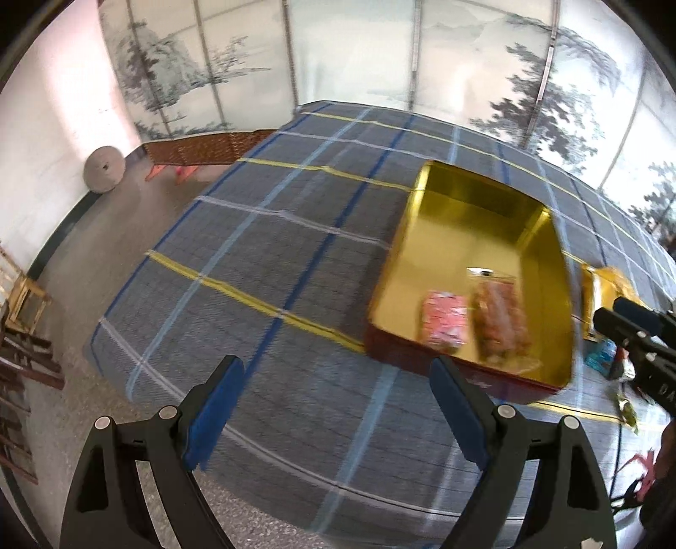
range to the plaid-covered table located at <262, 262> - 25.5 centimetres
range to the surface at <276, 277> - 24.4 centimetres
range to the surface at <529, 212> - 25.7 centimetres
range to the surface at <193, 321> - 21.9 centimetres
range to the surface at <190, 117> - 112.8 centimetres
range to the surface at <232, 112> - 107.2 centimetres
